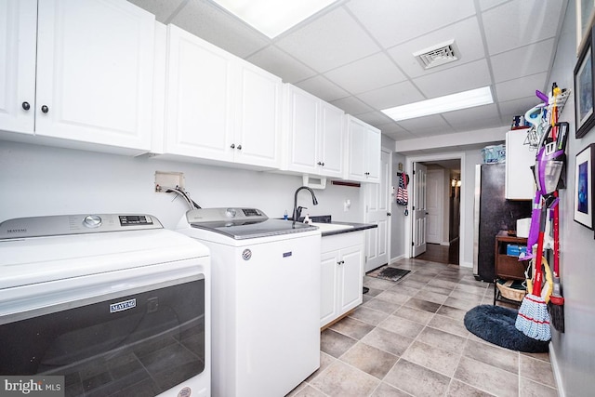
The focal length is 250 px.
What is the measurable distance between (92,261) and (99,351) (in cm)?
32

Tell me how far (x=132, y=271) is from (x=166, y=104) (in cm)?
99

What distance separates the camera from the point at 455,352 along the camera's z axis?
2.04 m

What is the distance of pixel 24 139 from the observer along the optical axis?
1229mm

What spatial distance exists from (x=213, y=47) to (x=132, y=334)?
1667mm

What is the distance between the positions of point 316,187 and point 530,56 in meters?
2.16

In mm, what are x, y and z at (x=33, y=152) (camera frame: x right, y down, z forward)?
(-1403, -242, 1340)

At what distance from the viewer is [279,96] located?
2.12 metres

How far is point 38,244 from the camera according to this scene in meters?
1.06

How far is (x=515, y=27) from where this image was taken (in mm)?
1732

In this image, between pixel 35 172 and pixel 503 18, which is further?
pixel 503 18

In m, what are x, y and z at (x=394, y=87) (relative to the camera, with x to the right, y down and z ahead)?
(1.04, -1.18, 2.70)

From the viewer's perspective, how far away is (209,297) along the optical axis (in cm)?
121

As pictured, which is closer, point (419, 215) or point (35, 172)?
point (35, 172)

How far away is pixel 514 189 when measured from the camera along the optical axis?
3.05 meters

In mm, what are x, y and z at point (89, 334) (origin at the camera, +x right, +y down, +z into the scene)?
(-714, 466, 867)

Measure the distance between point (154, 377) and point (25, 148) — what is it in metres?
1.33

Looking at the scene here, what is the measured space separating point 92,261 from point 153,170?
1.00 m

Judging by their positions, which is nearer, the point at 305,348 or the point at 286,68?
the point at 305,348

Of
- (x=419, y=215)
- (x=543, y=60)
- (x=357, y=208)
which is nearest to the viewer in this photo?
(x=543, y=60)

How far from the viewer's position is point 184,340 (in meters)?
1.10

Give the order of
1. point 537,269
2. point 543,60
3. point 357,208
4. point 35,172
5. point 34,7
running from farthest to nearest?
point 357,208 → point 543,60 → point 537,269 → point 35,172 → point 34,7

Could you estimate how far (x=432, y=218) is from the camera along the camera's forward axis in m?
7.43
